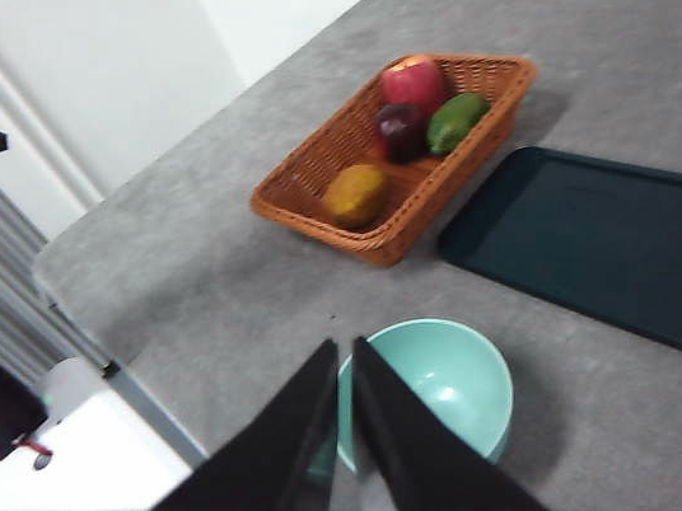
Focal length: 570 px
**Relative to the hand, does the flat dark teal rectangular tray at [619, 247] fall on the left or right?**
right

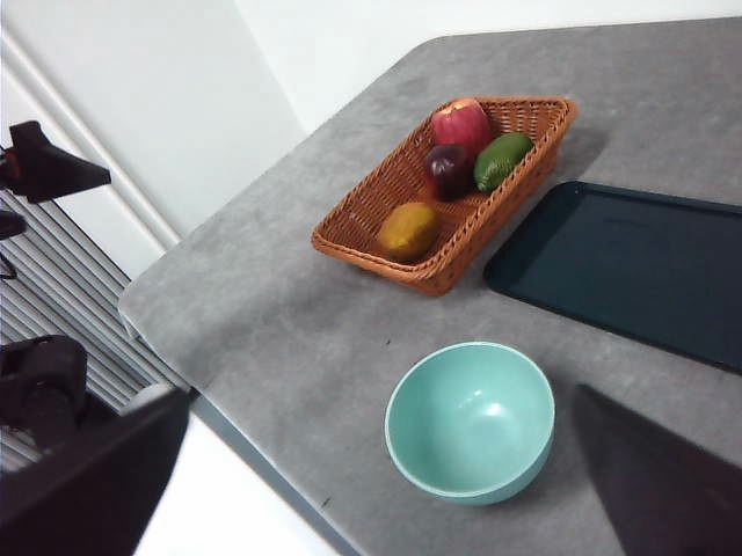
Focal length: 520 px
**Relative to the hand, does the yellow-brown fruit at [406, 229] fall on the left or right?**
right

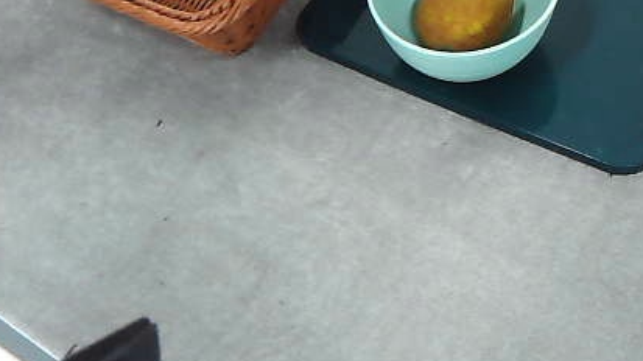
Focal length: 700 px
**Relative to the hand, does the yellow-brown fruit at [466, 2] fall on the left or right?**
right

